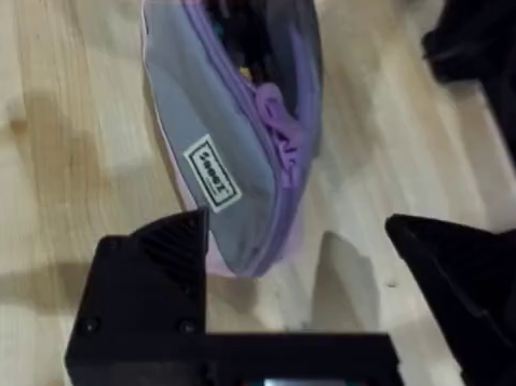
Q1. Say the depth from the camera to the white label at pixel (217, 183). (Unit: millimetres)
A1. Approximately 214 mm.

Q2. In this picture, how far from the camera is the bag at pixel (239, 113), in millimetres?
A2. Approximately 187 mm.

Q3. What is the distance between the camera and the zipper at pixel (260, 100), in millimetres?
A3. Approximately 181 mm.

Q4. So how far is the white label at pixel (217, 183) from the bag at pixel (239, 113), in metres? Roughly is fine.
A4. Approximately 0.04 m.

